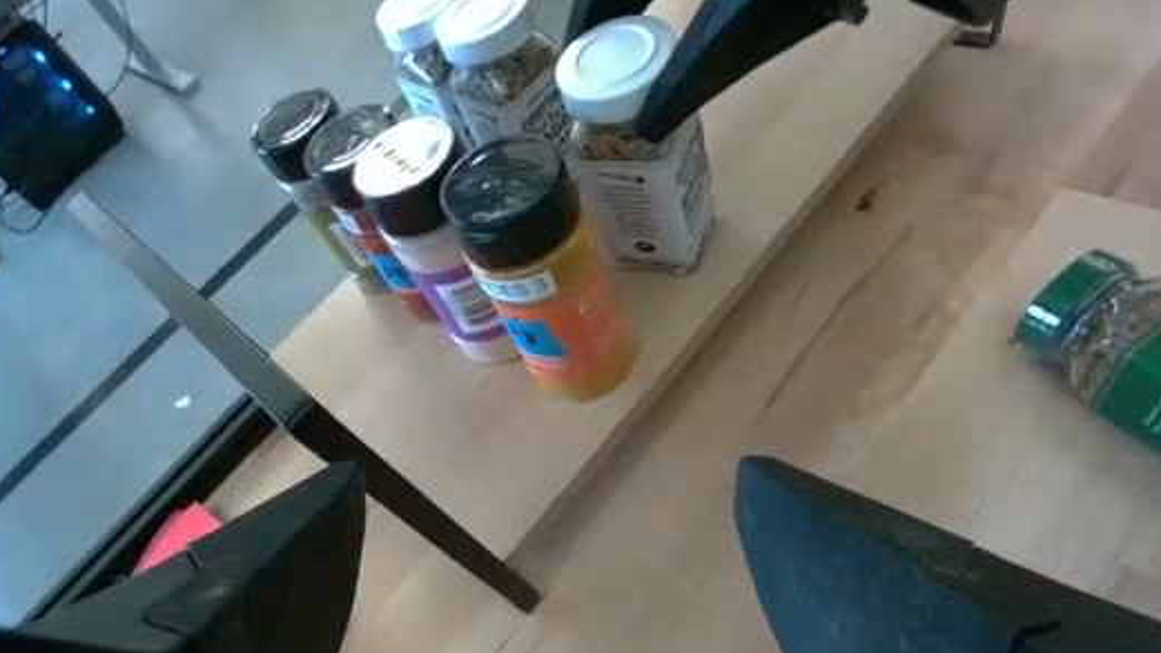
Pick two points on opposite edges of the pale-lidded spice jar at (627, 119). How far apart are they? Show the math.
Physical span ≈ 10.7 cm
Edge pixels: (600, 26), (672, 270)
Span in the image = √((672 − 600)² + (270 − 26)²) = 254 px
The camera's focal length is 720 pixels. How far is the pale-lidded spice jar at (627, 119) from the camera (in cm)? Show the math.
Distance = focal length × physical span ÷ span in the image = 720 × 10.7 ÷ 254 = 30.3 cm
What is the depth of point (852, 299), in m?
0.341
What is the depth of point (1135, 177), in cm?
32.1
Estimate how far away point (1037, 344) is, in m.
0.279
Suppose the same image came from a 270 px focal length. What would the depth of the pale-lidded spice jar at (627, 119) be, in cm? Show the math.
Distance = focal length × physical span ÷ span in the image = 270 × 10.7 ÷ 254 = 11.4 cm
